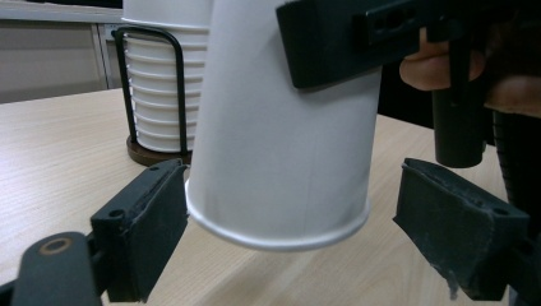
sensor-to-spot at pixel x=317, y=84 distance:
7.8 centimeters
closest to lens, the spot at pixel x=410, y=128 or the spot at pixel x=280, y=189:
the spot at pixel x=280, y=189
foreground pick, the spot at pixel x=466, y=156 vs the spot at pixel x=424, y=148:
the spot at pixel x=466, y=156
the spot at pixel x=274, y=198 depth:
9.6 centimeters
